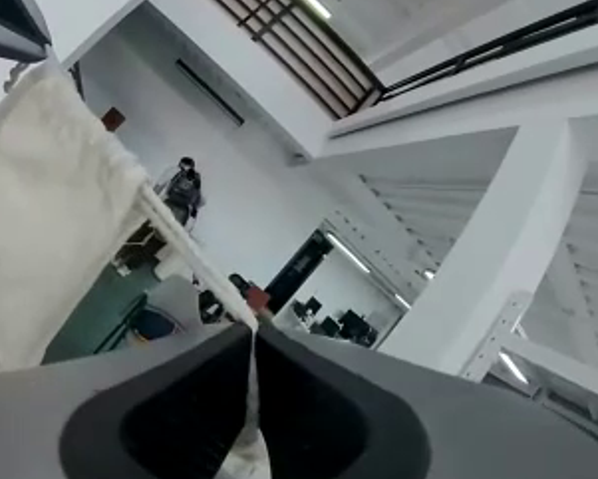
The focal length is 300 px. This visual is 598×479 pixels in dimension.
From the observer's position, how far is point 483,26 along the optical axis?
3031mm

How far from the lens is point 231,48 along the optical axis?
2608 mm

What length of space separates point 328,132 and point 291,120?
44.8 centimetres

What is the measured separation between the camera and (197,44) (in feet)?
8.166

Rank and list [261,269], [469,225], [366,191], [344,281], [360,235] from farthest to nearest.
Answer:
1. [344,281]
2. [360,235]
3. [261,269]
4. [366,191]
5. [469,225]

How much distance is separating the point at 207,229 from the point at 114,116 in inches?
79.25

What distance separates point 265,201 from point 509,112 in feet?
11.282

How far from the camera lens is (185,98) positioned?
353.3cm

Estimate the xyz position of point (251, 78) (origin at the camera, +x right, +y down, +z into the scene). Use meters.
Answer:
(-0.462, -1.627, 2.748)

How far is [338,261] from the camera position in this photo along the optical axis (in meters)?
6.361

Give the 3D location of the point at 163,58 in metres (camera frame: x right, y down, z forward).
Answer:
(-1.780, -2.378, 3.288)

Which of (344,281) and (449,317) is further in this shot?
(344,281)

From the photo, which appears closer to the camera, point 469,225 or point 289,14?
point 469,225

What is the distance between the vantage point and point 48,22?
3.254ft

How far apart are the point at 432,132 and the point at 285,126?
1.729 metres

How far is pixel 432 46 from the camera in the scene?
384.4 cm

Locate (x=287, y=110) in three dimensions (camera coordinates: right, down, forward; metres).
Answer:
(-0.105, -1.338, 2.947)

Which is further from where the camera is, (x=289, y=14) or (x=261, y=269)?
(x=261, y=269)

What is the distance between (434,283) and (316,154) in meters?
2.425

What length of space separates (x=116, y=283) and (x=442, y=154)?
10.141ft

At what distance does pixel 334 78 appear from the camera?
3.167m

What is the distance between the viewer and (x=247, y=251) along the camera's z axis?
14.300ft

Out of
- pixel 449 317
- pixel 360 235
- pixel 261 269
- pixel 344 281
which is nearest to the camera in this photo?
pixel 449 317
